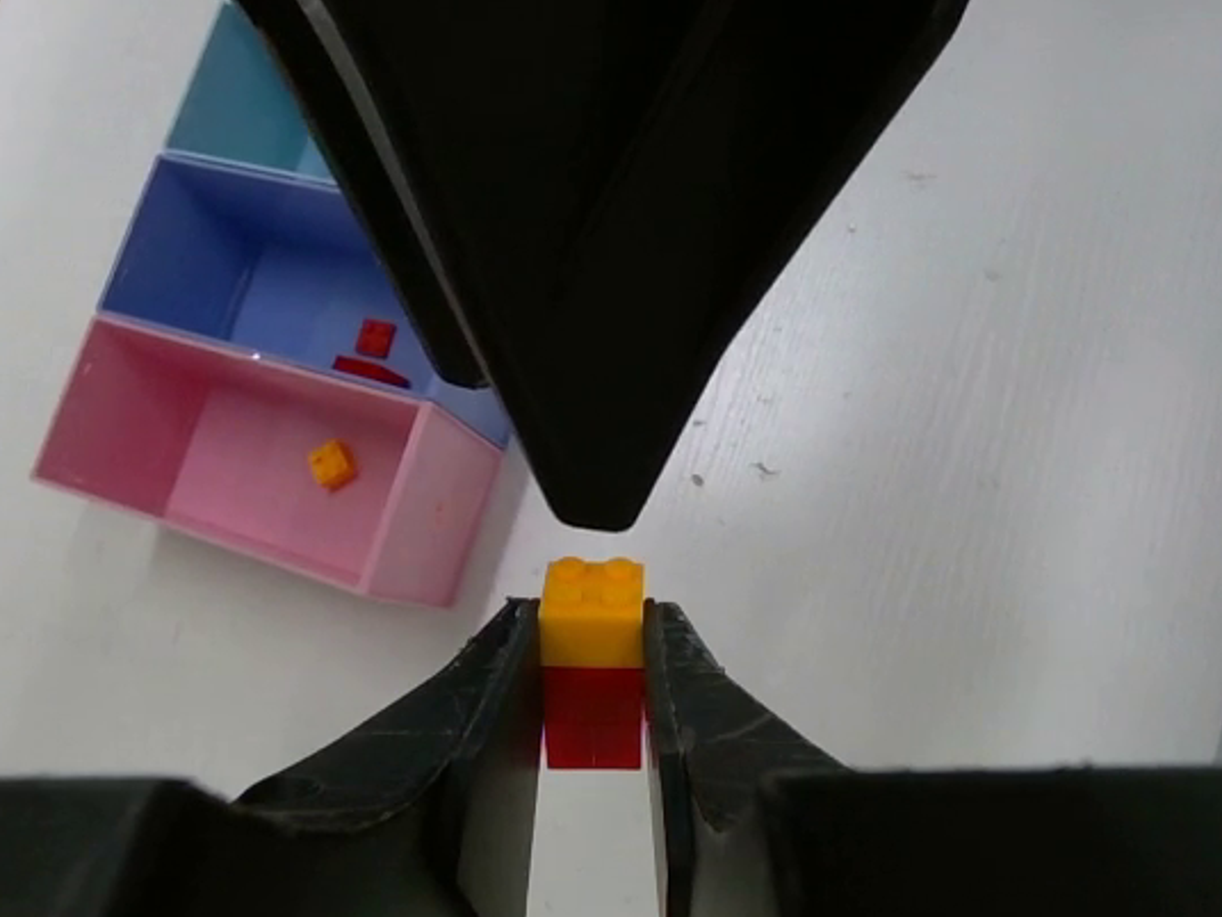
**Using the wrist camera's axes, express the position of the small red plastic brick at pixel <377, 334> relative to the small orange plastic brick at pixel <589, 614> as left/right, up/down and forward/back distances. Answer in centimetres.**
10.9 left, 10.1 up, 27.9 forward

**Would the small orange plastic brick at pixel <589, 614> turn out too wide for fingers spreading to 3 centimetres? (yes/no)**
no

